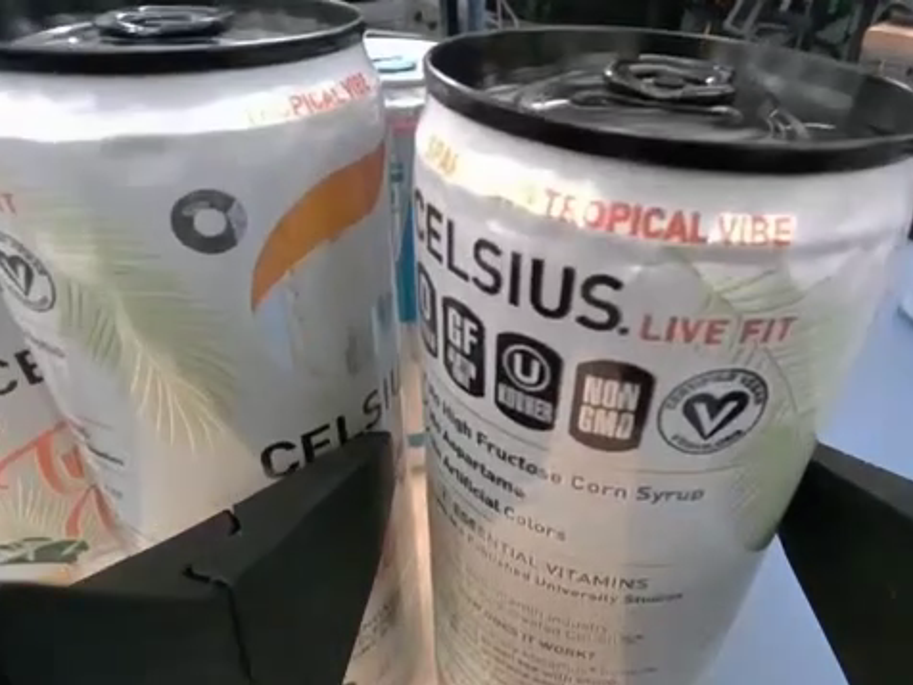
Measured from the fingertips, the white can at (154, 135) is 8 cm away.
